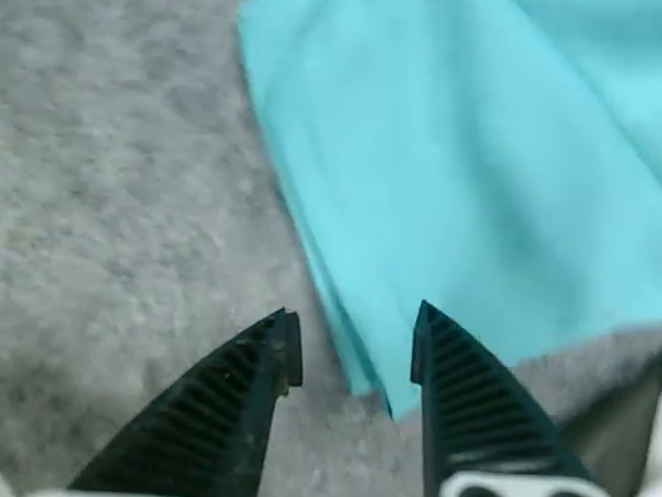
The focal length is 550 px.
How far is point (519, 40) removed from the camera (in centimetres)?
13.9

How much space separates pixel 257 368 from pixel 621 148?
0.12 m

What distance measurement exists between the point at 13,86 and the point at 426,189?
103 millimetres

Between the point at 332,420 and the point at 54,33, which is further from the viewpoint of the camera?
the point at 332,420

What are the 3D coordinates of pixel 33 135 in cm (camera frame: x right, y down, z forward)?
(-7.0, -2.6, 13.0)

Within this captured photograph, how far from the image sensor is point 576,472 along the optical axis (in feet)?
0.27

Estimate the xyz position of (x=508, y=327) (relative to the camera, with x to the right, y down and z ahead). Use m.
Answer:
(0.056, 0.025, 0.173)

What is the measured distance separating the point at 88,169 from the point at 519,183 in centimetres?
11.4

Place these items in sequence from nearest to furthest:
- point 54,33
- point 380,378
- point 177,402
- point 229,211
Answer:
point 177,402, point 54,33, point 229,211, point 380,378

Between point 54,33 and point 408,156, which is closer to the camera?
point 54,33

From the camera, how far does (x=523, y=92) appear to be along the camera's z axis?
145 millimetres

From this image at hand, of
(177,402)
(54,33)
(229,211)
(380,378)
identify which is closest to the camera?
(177,402)

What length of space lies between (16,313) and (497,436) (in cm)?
12.4

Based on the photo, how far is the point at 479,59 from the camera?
0.14 m

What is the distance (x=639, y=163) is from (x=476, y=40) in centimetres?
6.2

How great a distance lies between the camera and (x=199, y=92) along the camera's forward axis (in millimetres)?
132

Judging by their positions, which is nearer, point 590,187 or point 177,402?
point 177,402

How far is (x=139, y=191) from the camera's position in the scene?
0.14m

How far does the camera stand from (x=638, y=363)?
7.42 inches

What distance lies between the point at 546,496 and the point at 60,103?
126 mm

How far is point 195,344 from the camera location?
158 millimetres

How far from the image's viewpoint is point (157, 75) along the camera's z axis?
0.424ft

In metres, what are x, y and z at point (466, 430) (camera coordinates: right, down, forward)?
(0.023, 0.031, 0.092)
